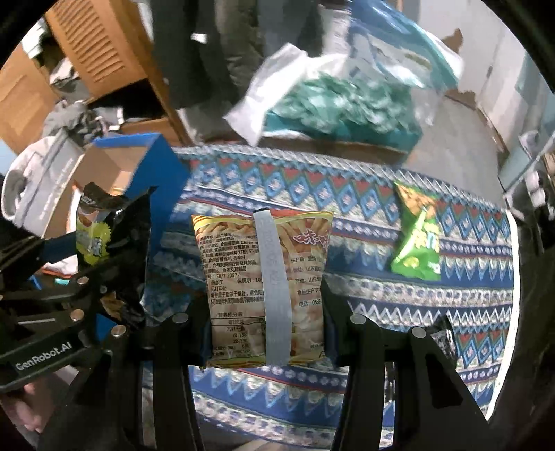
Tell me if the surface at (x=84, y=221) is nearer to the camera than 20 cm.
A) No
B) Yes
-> B)
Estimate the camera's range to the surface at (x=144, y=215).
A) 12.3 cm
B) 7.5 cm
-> A)
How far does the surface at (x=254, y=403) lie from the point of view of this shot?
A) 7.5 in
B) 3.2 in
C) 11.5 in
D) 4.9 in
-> A)
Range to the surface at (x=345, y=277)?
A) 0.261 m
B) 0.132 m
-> A)
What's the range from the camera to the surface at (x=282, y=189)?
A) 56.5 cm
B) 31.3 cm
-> B)
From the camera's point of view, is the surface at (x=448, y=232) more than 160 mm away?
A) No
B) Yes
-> B)
